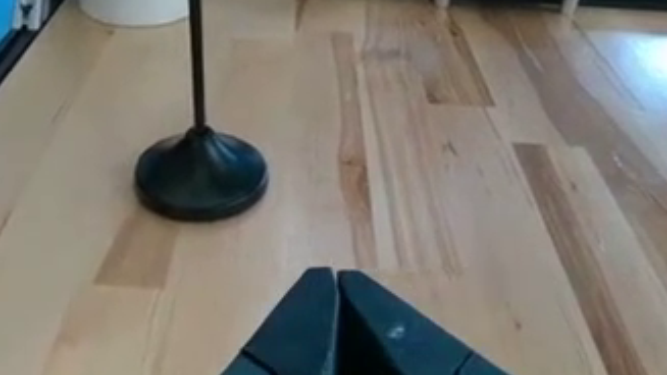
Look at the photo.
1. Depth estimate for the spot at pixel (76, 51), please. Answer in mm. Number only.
444
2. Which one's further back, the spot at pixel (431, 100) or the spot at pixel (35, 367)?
spot at pixel (431, 100)
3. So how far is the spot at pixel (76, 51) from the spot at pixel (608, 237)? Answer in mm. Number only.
351
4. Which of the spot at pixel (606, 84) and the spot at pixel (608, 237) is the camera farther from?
spot at pixel (606, 84)
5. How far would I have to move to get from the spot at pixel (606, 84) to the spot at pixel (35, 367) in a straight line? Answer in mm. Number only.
402
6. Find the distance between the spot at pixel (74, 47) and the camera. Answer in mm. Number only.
449
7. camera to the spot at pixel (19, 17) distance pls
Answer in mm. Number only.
466
